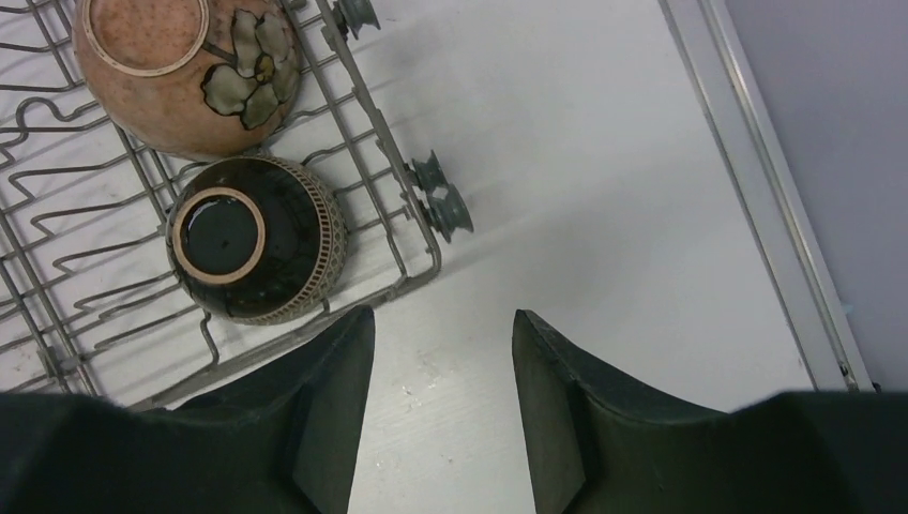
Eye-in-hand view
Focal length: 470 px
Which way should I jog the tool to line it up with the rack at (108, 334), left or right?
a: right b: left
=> b
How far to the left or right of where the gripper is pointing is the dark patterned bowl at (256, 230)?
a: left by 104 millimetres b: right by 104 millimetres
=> a
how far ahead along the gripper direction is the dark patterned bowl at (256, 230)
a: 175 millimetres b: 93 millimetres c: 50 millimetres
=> b
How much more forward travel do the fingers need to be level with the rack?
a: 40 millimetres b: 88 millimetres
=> b
